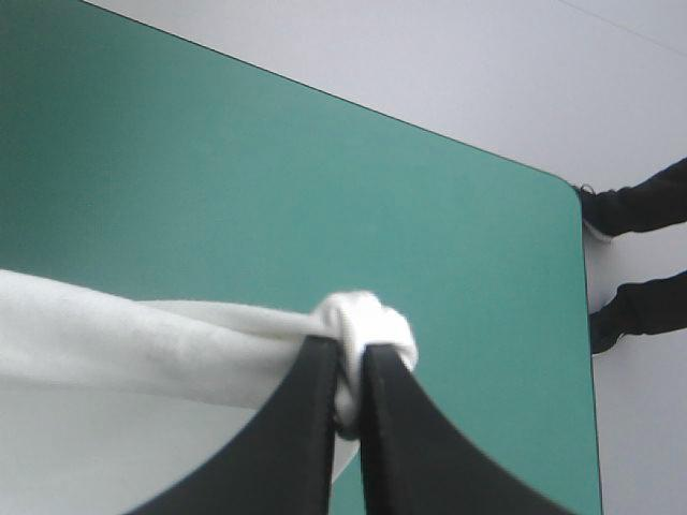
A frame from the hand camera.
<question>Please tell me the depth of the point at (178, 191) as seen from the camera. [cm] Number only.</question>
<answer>44</answer>
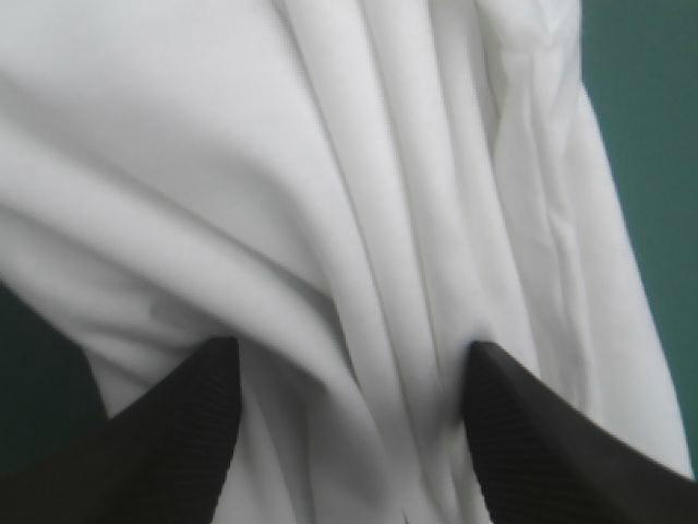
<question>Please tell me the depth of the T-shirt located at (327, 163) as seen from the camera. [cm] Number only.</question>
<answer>12</answer>
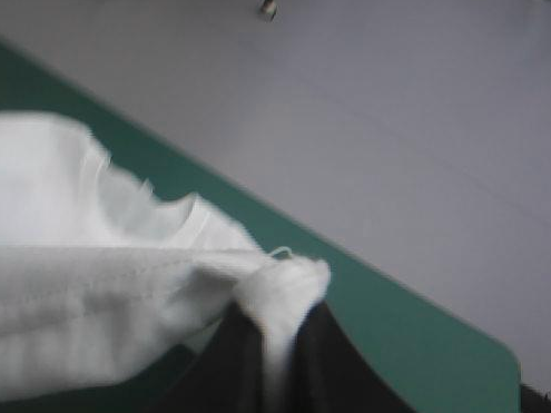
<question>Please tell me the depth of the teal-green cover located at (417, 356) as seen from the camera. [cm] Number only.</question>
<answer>69</answer>
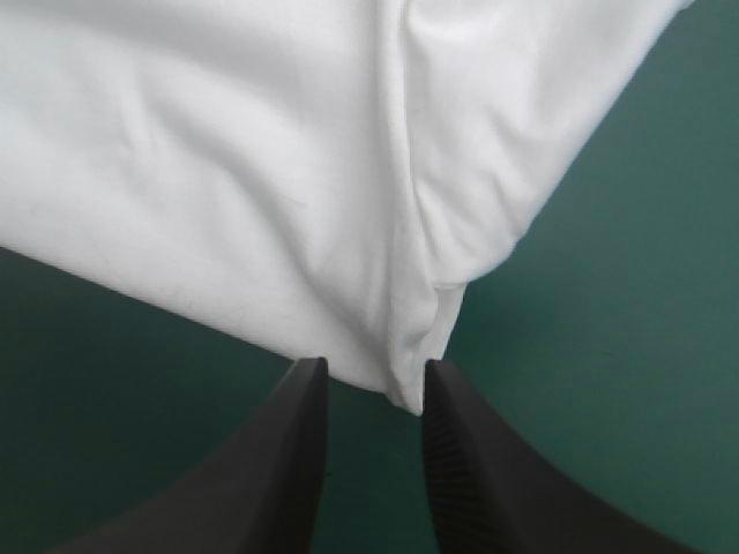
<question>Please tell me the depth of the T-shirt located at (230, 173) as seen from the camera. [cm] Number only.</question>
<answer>19</answer>
